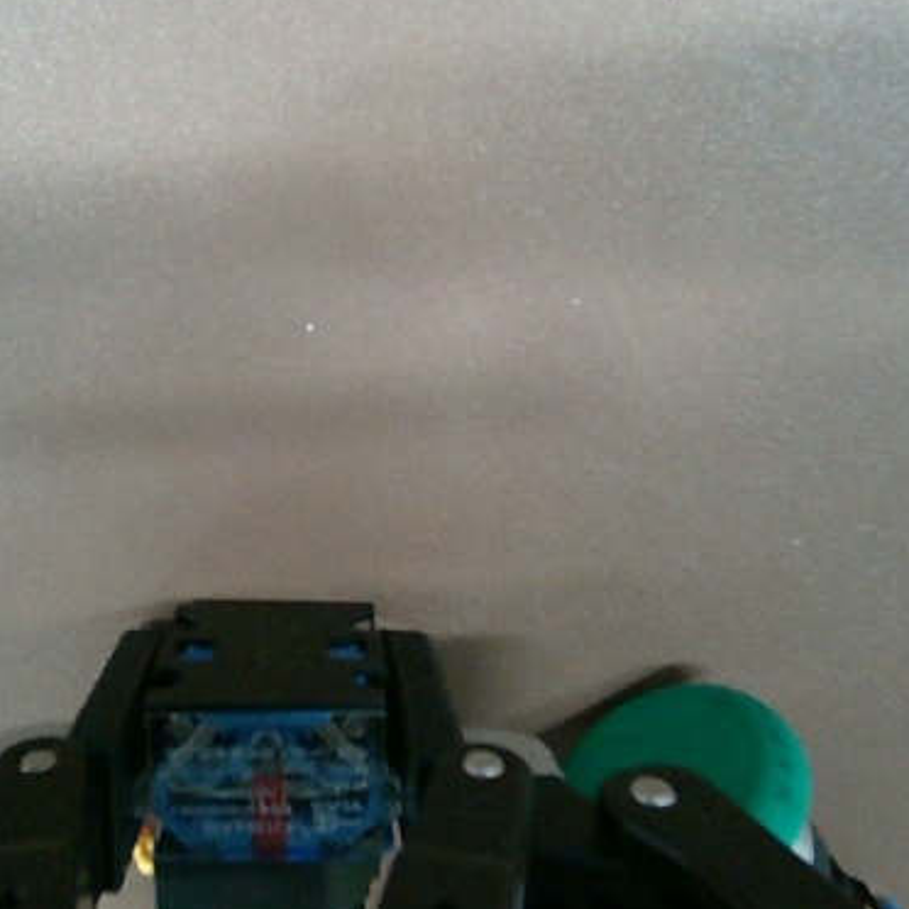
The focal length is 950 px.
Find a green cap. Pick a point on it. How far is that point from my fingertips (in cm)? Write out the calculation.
Where the fingertips would meet: pixel (278, 725), depth ≈ 16.4 cm
Green cap: pixel (707, 729), depth ≈ 13.2 cm
Forward = object depth − fingertip depth = 13.2 − 16.4 = -3.2 cm
Right of the fingertips ≈ 6.2 cm
Down from the fingertips ≈ -1.1 cm
Straight-line distance = √(forward² + right² + down²) = √((-3.2)² + 6.2² + (-1.1)²) = 7.1 cm
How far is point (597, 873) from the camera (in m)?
0.104
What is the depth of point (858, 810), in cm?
15.4
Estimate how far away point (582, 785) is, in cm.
13.8
